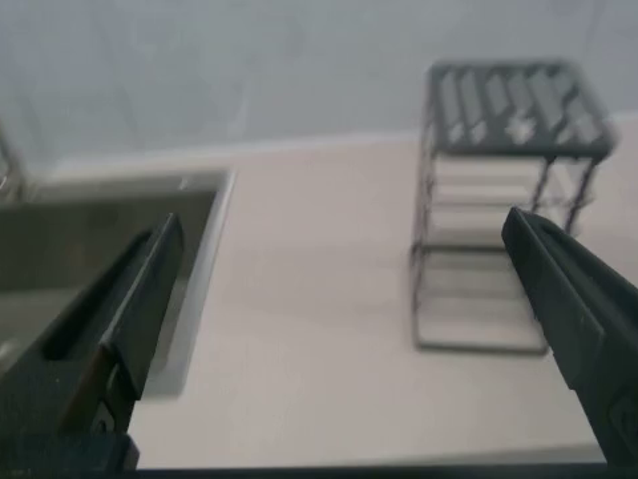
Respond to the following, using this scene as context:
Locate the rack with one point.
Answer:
(501,200)

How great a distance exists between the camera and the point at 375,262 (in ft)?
1.700

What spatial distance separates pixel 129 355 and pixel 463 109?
1.013ft

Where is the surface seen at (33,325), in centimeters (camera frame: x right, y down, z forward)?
(-47.4, 14.3, 70.8)

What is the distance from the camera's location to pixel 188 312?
45.9cm

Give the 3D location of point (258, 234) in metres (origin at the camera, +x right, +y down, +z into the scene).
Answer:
(-0.080, -0.006, 0.579)

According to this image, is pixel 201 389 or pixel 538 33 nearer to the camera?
pixel 201 389

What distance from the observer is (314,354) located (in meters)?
0.411

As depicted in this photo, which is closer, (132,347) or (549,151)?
(132,347)

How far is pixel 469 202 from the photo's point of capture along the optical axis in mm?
634

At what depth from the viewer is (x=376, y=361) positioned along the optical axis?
40.1cm

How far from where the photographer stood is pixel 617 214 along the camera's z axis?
0.598 meters

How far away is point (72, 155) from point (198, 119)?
252mm

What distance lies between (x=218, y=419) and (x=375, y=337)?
16.4cm

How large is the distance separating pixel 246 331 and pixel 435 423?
197 millimetres

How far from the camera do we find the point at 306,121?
0.786m

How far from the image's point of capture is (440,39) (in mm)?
717

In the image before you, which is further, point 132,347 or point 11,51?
point 11,51
